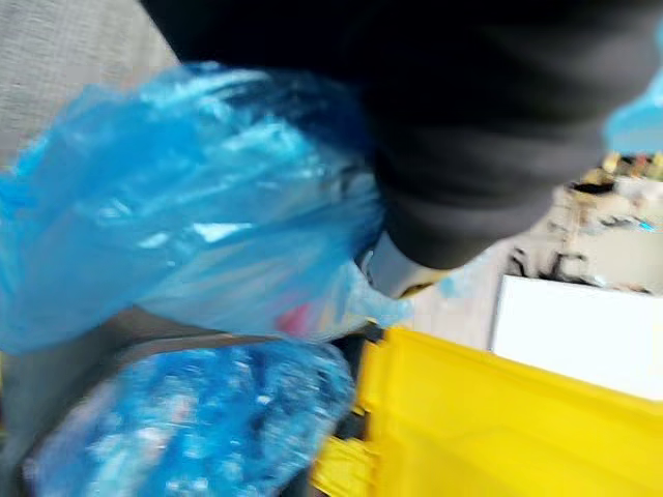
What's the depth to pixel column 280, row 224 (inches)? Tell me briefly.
The depth of pixel column 280, row 224 is 3.2 inches.
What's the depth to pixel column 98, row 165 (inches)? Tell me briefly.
The depth of pixel column 98, row 165 is 2.8 inches.
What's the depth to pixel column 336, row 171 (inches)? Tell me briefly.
The depth of pixel column 336, row 171 is 2.9 inches.
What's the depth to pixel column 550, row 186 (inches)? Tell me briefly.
The depth of pixel column 550, row 186 is 2.5 inches.
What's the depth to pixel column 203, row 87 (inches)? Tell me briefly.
The depth of pixel column 203, row 87 is 2.7 inches.
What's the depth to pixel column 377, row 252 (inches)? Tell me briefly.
The depth of pixel column 377, row 252 is 3.5 inches.
